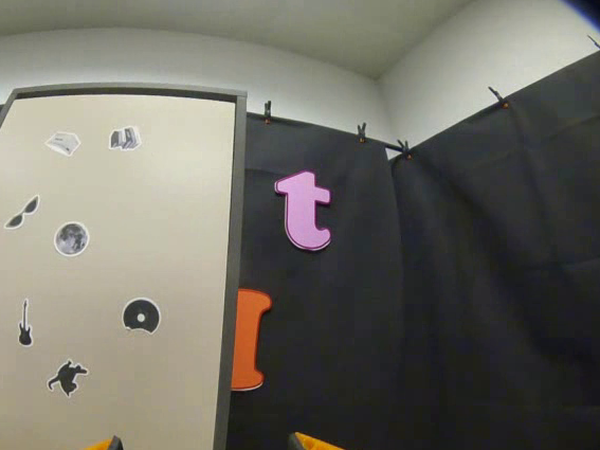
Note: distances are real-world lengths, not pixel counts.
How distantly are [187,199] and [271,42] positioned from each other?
209.0 centimetres

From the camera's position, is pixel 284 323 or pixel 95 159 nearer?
pixel 95 159

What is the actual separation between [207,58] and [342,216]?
4.443 ft

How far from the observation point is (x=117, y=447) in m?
0.100

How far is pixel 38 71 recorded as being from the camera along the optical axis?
117.5 cm

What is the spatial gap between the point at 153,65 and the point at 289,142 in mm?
1021

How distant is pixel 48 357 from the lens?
290mm

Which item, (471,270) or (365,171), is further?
(365,171)

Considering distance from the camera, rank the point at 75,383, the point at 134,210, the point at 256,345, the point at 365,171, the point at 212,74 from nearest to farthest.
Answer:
the point at 75,383 → the point at 134,210 → the point at 256,345 → the point at 365,171 → the point at 212,74

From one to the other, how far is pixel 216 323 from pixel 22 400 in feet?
0.937

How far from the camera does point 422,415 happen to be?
904 millimetres

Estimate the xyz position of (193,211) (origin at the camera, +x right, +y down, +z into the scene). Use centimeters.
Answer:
(-13.9, -2.3, 43.0)

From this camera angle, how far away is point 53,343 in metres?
0.300

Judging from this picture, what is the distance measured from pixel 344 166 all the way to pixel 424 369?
849 mm

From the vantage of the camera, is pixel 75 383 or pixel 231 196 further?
pixel 231 196

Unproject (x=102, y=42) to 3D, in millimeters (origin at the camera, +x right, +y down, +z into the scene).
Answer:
(-983, -1275, 1442)

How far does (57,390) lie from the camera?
279 millimetres

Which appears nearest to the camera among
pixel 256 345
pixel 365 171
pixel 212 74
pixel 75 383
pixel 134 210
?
pixel 75 383

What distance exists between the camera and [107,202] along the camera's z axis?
0.391m

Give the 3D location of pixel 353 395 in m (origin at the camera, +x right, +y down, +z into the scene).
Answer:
(0.208, 0.597, 0.954)

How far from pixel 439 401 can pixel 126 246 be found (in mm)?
1042

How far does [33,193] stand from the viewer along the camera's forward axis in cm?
35.6

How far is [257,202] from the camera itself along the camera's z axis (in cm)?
106.1
